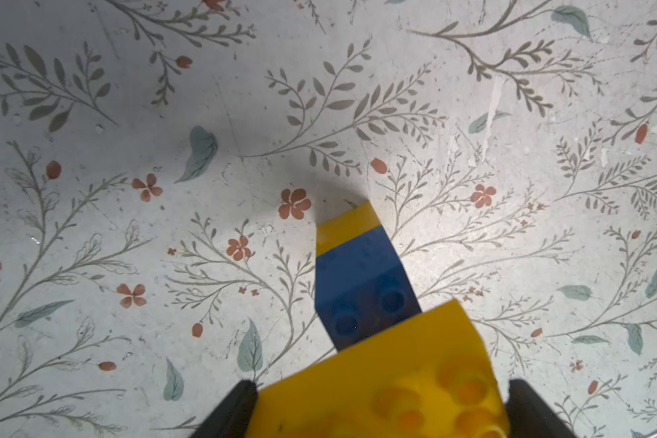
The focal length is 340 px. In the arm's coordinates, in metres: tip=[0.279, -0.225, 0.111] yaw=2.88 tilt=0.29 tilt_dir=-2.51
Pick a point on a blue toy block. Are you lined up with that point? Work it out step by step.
Blue toy block: at (362, 281)
Going straight down, the gripper lands at: (378, 396)
Offset right in the picture ≈ -0.001 m
Offset up in the picture ≈ 0.022 m
Picture right, in the arm's axes = (cos(yaw), sin(yaw)) = (cos(2.88), sin(2.88)) = (-0.966, 0.259)
Picture up, in the arm's axes = (-sin(yaw), cos(yaw)) = (-0.259, -0.966)
Move = offset right × picture right + offset up × picture up = -0.001 × (-0.966, 0.259) + 0.022 × (-0.259, -0.966) = (-0.005, -0.022) m
Goal = tip + move = (0.279, -0.225) + (-0.005, -0.022) = (0.274, -0.247) m
Distance to move = √((-0.005)² + (-0.022)²) = 0.023 m
Lined up (within 0.02 m)? 0.023 ≥ 0.02, so no
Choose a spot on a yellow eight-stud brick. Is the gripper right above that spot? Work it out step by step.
Yellow eight-stud brick: at (381, 415)
Going straight down, the gripper lands at: (378, 396)
Offset right in the picture ≈ -0.002 m
Offset up in the picture ≈ 0.007 m, after correcting for the viewing angle (in raw pixels, the point is below the landing spot)
Picture right, in the arm's axes = (cos(yaw), sin(yaw)) = (cos(2.88), sin(2.88)) = (-0.966, 0.259)
Picture up, in the arm's axes = (-sin(yaw), cos(yaw)) = (-0.259, -0.966)
Move = offset right × picture right + offset up × picture up = -0.002 × (-0.966, 0.259) + 0.007 × (-0.259, -0.966) = (0.000, -0.007) m
Goal = tip + move = (0.279, -0.225) + (0.000, -0.007) = (0.279, -0.232) m
Distance to move = √(0.000² + (-0.007)²) = 0.007 m
Lined up (within 0.02 m)? 0.007 < 0.02, so yes
